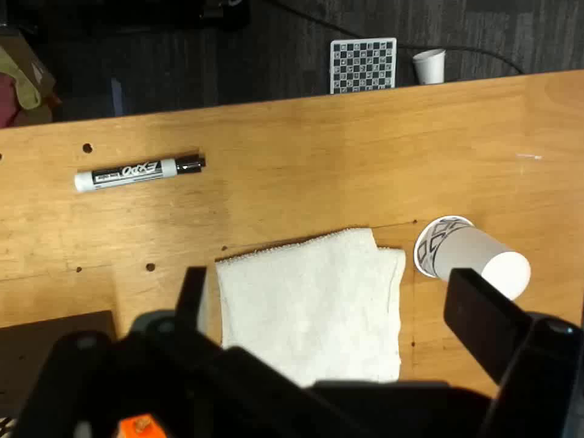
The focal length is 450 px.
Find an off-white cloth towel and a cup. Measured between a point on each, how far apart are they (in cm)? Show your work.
Off-white cloth towel: pixel (311, 291), depth ≈ 48.6 cm
Cup: pixel (452, 247), depth ≈ 45.7 cm
Difference across the image ≈ 14.8 cm
Depth difference = 48.6 - 45.7 = 2.9 cm
Total distance = √(difference across the image² + depth difference²) = √(14.8² + 2.9²) = 15.1 cm
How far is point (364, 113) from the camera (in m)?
0.45
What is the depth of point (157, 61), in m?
1.26
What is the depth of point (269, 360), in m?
0.51
